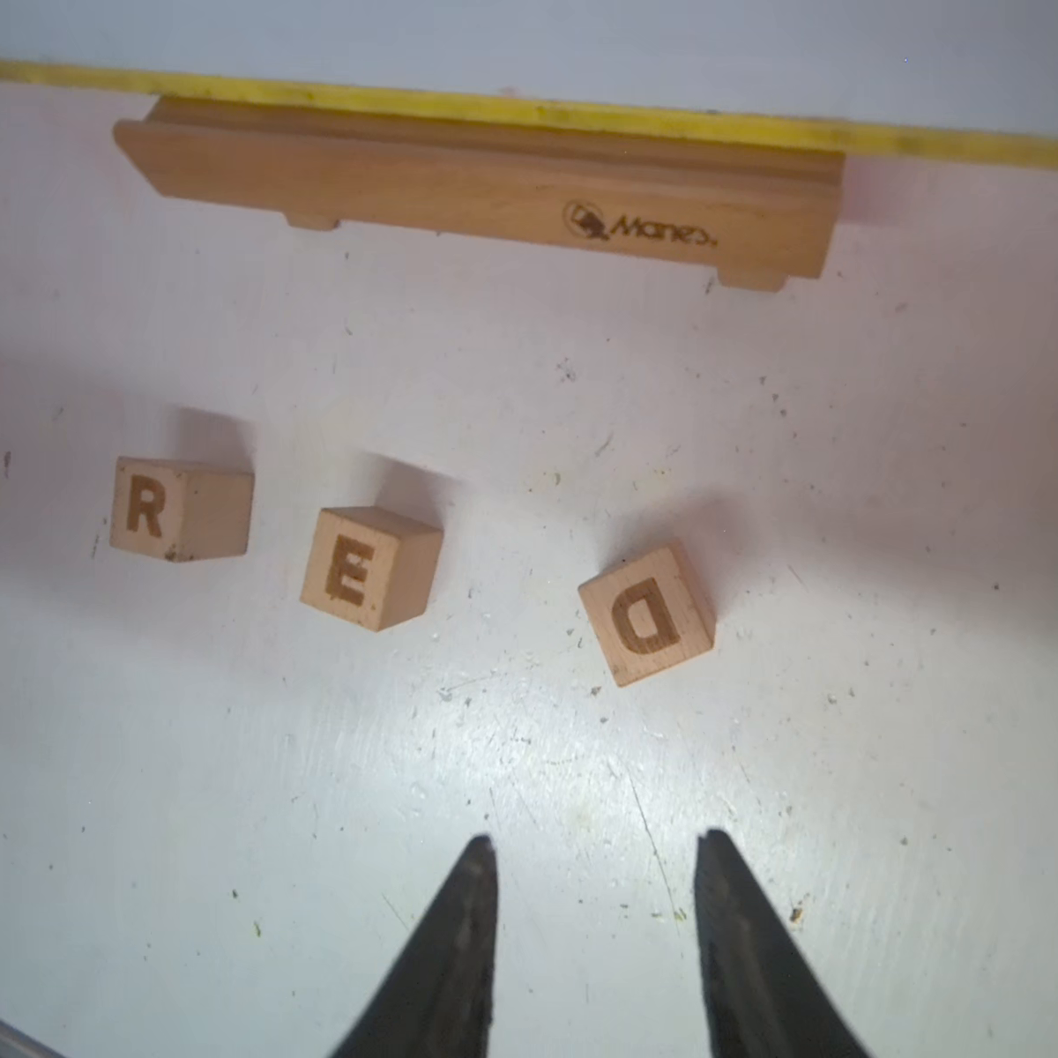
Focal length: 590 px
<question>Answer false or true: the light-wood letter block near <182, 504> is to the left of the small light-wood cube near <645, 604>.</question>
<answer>true</answer>
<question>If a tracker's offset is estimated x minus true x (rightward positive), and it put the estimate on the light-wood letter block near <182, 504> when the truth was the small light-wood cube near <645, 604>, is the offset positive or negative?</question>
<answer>negative</answer>
